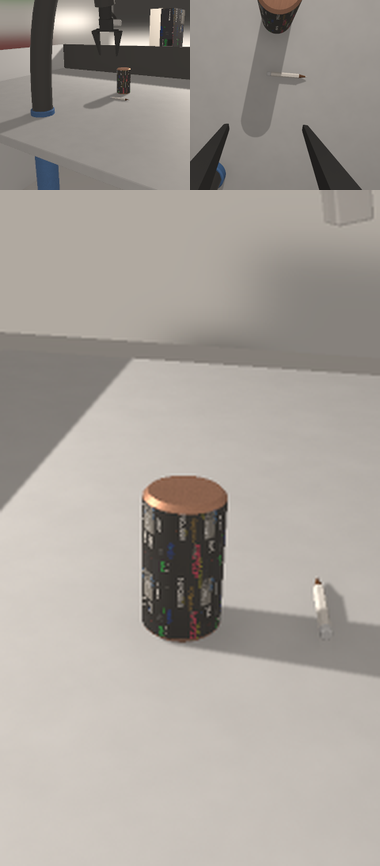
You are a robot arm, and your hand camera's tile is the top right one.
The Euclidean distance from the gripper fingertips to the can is 16 cm.
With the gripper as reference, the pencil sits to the right.
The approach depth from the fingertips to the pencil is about 19 cm.
